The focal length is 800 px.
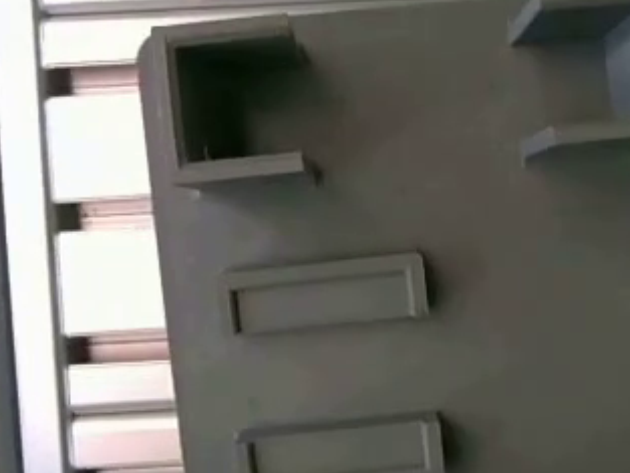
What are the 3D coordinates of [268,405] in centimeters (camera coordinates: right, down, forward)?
(-1.3, 4.9, 23.3)

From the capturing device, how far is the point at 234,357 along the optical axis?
0.765 ft

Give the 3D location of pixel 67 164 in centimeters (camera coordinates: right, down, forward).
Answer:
(-7.2, -2.1, 24.2)

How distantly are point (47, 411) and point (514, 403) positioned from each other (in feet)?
0.454

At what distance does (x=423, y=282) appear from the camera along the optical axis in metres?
0.217

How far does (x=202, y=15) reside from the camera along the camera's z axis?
23.9 centimetres

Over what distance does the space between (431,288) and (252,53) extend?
3.23 inches

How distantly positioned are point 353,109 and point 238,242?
0.165ft

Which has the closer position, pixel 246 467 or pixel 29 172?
pixel 246 467

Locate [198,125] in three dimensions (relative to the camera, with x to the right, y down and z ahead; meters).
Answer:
(-0.030, -0.028, 0.209)

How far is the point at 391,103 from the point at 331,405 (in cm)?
8.9

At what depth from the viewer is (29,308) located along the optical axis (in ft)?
0.799

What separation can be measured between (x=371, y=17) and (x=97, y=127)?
0.283ft

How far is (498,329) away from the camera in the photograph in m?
0.228

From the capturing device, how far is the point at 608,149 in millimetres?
224

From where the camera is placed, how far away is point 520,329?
0.228 metres

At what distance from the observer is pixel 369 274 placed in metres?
0.220

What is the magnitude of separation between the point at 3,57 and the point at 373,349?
13.8 cm

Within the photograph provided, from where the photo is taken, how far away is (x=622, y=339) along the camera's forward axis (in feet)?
0.741

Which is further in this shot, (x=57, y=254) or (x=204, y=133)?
(x=57, y=254)
